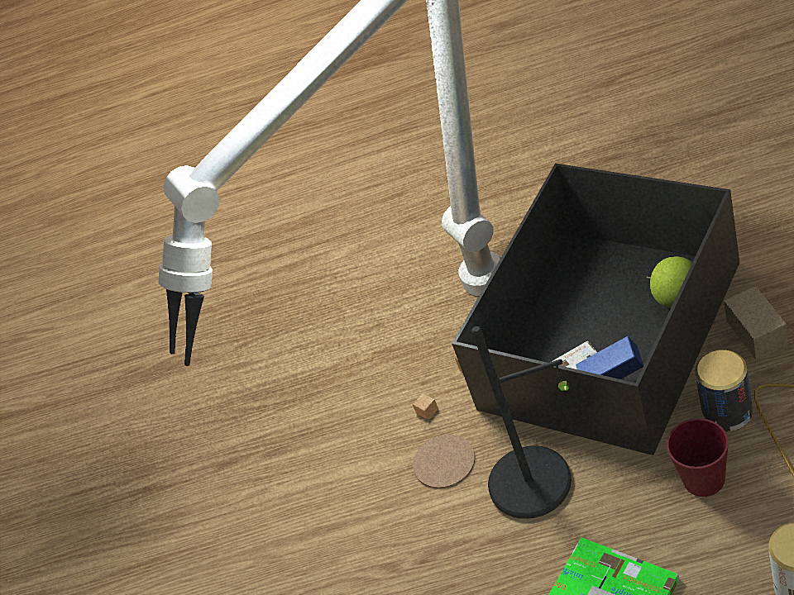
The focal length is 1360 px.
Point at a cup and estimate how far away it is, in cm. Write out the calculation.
Pixel: (699, 451)
Edges: (685, 420), (720, 489)
Span in pixels = √((720 - 685)² + (489 - 420)²) = 77 px
Physical span ≈ 10.9 cm
Depth = focal length × physical span / span in pixels = 1360 × 10.9 / 77 = 192.5 cm
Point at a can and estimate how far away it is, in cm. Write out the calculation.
Pixel: (724, 389)
Edges: (718, 351), (729, 431)
Span in pixels = √((729 - 718)² + (431 - 351)²) = 81 px
Physical span ≈ 12.5 cm
Depth = focal length × physical span / span in pixels = 1360 × 12.5 / 81 = 209.9 cm
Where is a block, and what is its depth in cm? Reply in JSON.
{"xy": [425, 406], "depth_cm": 217.8}
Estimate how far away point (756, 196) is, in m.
2.33
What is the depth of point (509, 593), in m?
1.94
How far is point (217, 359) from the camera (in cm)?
241.3
